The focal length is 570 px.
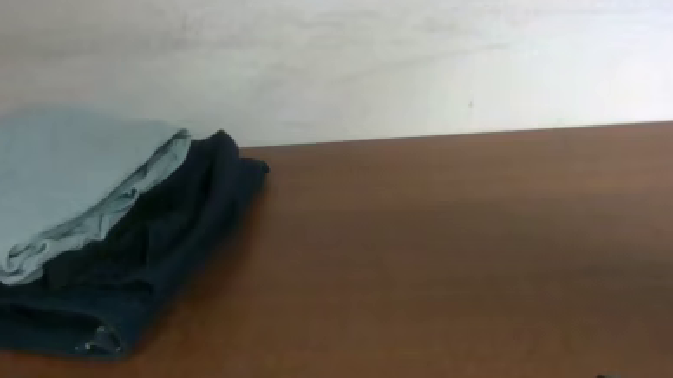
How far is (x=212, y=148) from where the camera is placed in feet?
1.682

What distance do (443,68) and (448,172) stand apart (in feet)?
0.389

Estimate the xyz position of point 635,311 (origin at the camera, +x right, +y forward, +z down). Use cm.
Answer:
(19.0, 35.9, 7.8)

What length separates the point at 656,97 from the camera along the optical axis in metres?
0.610

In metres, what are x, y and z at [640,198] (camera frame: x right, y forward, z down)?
(0.256, 0.482, 0.008)

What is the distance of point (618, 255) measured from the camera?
41.2cm

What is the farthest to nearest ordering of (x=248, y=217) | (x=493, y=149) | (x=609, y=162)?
1. (x=493, y=149)
2. (x=609, y=162)
3. (x=248, y=217)

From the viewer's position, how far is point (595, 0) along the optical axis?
0.562 metres

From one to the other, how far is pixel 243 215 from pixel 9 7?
331 mm

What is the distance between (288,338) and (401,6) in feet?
1.175

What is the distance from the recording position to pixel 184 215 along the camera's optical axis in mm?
430

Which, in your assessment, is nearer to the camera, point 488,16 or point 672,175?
point 672,175

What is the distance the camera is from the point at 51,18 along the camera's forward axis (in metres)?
0.566

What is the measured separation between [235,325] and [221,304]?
0.084 feet

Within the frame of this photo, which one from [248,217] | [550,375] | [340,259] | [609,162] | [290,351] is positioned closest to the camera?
[550,375]

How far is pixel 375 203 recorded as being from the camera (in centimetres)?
50.2

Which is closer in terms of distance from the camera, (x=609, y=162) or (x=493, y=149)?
(x=609, y=162)

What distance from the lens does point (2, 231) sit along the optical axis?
0.369 m

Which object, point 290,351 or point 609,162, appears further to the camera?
point 609,162

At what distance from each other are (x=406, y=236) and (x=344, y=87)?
0.215 m

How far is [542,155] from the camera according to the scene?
1.864 ft

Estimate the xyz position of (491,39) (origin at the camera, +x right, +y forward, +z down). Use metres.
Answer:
(0.156, 0.579, -0.151)

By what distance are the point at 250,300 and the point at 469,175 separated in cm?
25.2
